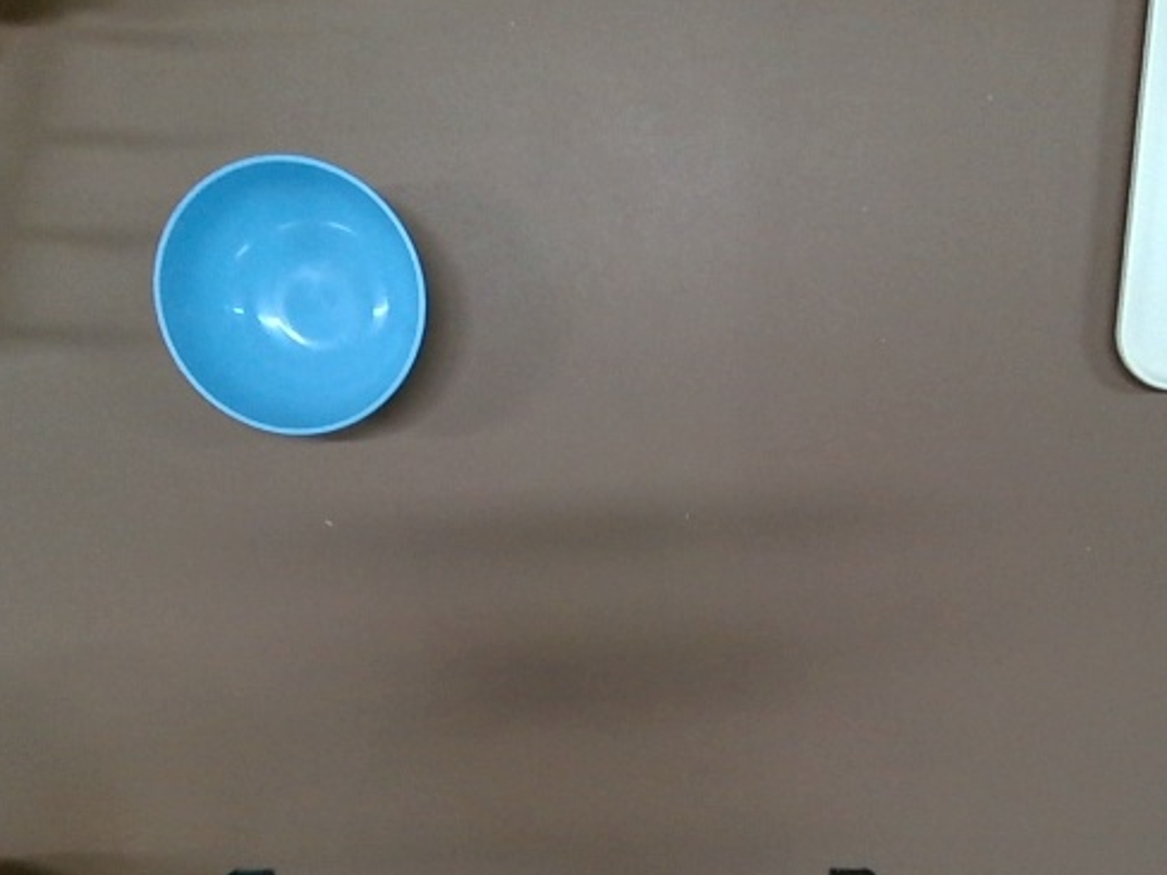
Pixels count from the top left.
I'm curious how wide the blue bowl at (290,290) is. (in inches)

5.2 inches.

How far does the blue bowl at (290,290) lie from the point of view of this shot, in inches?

19.5 inches.

